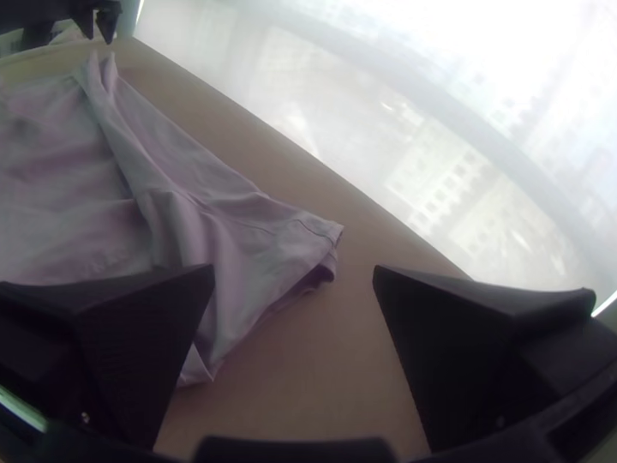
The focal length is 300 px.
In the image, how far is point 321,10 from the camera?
557 millimetres

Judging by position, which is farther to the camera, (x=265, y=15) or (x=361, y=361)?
(x=265, y=15)

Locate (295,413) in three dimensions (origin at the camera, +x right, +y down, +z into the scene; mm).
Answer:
(-10, 163, 225)

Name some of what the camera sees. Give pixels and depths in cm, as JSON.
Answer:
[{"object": "shirt", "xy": [65, 189], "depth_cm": 25.7}]

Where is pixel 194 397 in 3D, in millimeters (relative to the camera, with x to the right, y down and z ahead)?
(-91, 139, 201)

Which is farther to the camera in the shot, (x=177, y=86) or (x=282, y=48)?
(x=282, y=48)

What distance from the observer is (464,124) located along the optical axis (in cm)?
53.5

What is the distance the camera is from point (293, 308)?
298 mm

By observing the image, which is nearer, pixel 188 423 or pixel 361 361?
pixel 188 423

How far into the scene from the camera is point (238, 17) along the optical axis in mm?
663

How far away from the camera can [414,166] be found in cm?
63.6

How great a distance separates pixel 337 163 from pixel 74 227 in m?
0.617

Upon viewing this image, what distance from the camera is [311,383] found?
0.250m

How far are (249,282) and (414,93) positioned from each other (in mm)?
534

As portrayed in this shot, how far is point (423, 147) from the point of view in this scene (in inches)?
23.80

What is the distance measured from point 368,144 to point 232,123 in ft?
1.099

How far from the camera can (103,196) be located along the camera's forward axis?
27.1cm

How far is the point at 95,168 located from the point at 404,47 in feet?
2.023
